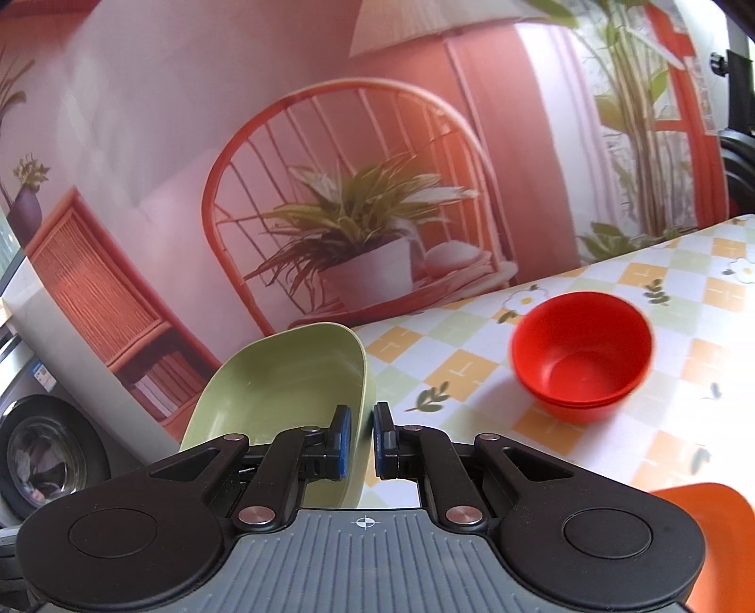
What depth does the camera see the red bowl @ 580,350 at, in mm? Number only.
272
